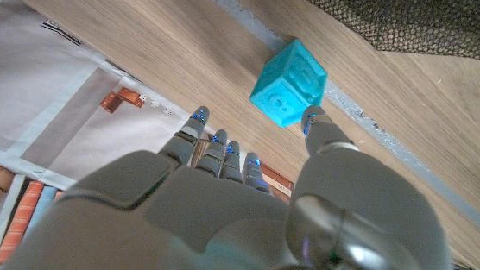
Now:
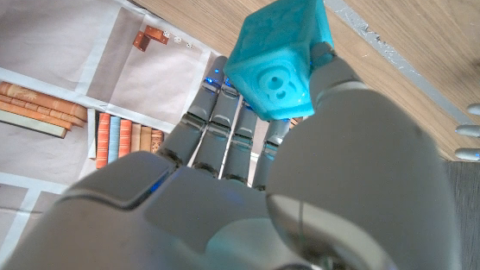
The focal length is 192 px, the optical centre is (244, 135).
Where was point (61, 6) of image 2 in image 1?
[28, 60]
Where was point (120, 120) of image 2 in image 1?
[56, 192]
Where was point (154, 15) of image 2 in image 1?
[133, 77]
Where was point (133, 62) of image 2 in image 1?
[94, 123]
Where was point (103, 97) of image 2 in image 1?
[42, 161]
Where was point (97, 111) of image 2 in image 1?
[28, 179]
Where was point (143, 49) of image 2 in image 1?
[111, 110]
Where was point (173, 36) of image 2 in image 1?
[151, 100]
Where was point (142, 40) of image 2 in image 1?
[112, 101]
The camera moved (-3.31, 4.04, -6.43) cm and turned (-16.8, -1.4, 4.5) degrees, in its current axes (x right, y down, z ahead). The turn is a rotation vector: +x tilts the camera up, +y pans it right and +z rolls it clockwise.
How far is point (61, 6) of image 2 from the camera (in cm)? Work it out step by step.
In image 1: (28, 60)
Lens distortion: small, but non-square pixels can throw off triangulation
Depth ~ 35.7 cm
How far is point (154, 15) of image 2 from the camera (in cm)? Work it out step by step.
In image 1: (133, 77)
Lens distortion: small, but non-square pixels can throw off triangulation
Depth ~ 41.1 cm
